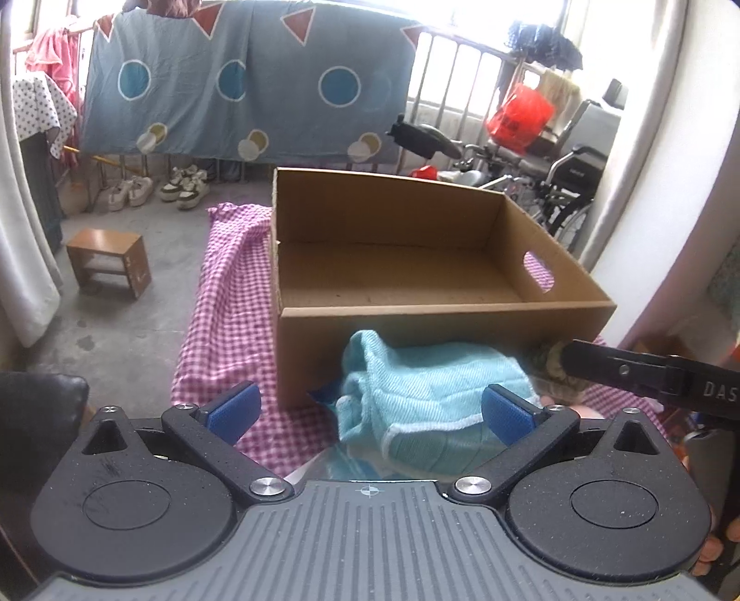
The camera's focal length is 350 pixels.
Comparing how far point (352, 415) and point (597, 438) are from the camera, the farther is point (352, 415).
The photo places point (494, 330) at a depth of 28 centimeters.
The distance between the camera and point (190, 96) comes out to 128 centimeters.
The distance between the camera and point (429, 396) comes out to 20 centimeters.
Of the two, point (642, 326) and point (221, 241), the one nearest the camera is point (221, 241).
